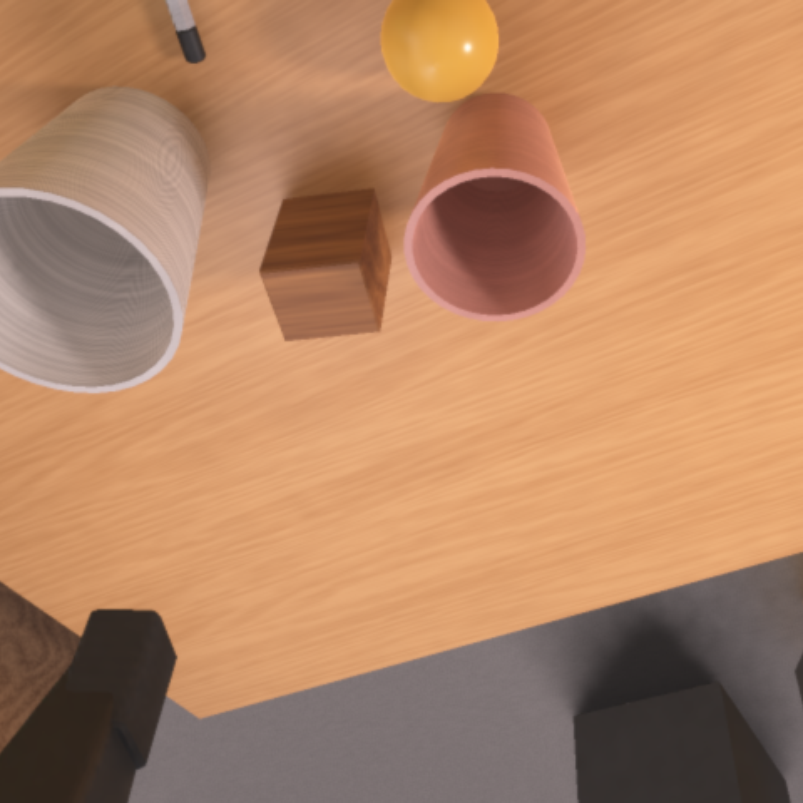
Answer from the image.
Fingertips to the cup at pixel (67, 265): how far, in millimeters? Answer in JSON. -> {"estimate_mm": 323}
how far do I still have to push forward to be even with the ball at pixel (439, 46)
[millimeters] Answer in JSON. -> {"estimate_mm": 250}
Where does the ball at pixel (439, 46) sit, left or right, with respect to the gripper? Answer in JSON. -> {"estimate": "left"}
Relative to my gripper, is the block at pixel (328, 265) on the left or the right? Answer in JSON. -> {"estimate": "left"}
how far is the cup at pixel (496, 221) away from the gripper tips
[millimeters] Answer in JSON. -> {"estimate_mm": 288}
